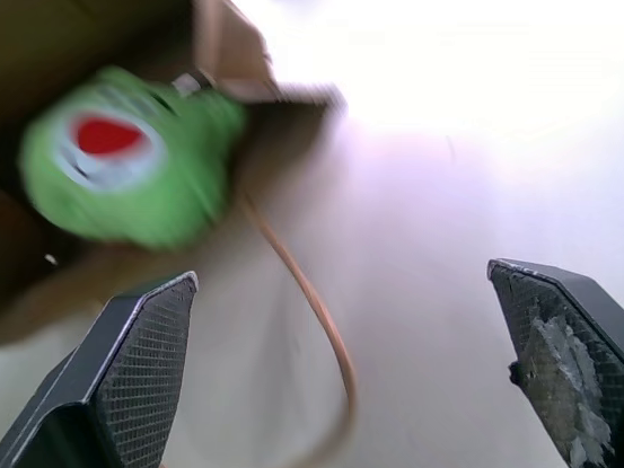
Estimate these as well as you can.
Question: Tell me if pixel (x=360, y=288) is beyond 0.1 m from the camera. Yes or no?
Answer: Yes.

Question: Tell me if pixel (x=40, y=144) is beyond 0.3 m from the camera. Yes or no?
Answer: No.

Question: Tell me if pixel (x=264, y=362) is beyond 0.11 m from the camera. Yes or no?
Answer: Yes.

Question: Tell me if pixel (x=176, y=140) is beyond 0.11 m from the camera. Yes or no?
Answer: Yes.

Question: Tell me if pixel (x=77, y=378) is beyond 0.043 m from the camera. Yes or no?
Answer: Yes.

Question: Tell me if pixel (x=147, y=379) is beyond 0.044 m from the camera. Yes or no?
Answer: Yes.

